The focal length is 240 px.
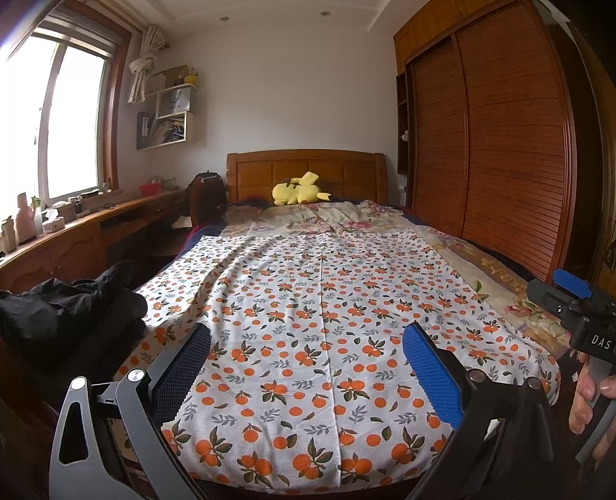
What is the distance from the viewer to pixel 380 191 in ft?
7.01

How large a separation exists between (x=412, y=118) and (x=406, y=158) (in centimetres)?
47.7

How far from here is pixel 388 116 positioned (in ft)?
6.51

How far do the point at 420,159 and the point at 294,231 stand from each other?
47.27 inches

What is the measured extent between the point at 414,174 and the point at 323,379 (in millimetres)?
1867

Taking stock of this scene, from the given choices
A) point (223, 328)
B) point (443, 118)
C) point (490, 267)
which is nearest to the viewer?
point (223, 328)

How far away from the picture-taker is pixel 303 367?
413 mm

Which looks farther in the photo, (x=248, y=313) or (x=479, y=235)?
(x=479, y=235)

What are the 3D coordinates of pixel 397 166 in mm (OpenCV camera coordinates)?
(925, -949, 2173)

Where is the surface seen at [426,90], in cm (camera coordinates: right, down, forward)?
(92.3, -130.4, 131.5)

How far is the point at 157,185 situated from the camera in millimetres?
1850

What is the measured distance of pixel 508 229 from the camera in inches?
31.45

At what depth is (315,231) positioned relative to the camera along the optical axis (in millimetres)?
1385

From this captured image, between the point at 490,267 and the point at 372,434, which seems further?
the point at 490,267

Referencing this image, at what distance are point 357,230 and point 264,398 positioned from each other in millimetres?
1207

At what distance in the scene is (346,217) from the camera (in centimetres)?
170.4

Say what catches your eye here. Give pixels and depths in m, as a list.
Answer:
- wooden bed (282, 170): 2.046 m

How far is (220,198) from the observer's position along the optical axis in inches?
74.16
